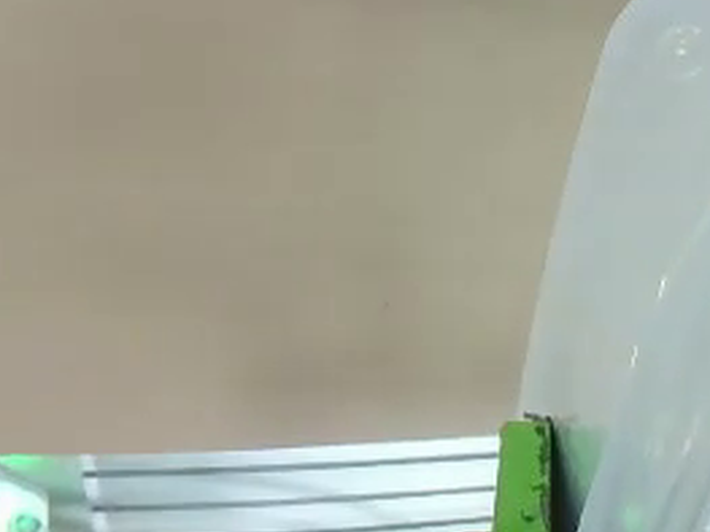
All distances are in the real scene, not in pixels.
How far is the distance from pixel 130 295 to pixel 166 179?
0.051 meters

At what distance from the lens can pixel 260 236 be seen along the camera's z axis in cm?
35.8

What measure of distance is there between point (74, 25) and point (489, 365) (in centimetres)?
21.2

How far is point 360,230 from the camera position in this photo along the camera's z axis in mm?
360

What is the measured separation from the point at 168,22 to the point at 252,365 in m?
0.143

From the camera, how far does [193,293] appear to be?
36.8cm

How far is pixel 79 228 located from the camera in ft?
1.142

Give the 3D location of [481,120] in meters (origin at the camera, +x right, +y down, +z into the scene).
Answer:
(0.044, -0.052, 0.342)

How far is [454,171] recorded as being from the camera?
351 millimetres

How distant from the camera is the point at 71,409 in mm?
390

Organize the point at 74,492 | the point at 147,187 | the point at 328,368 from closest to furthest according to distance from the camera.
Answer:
the point at 147,187
the point at 328,368
the point at 74,492

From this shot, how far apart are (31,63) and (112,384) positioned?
13.5 cm

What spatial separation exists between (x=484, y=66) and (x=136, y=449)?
0.703 ft

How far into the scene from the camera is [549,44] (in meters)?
0.328

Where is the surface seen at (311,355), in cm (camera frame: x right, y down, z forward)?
(-1.8, 3.5, 38.9)

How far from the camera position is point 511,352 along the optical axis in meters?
0.398

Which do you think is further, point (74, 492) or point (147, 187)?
point (74, 492)

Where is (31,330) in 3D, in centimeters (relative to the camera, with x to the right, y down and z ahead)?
(-12.7, 2.5, 36.9)

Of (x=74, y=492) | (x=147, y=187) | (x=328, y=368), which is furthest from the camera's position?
(x=74, y=492)

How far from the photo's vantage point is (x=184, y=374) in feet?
1.270

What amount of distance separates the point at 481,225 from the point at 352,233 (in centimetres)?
4.9
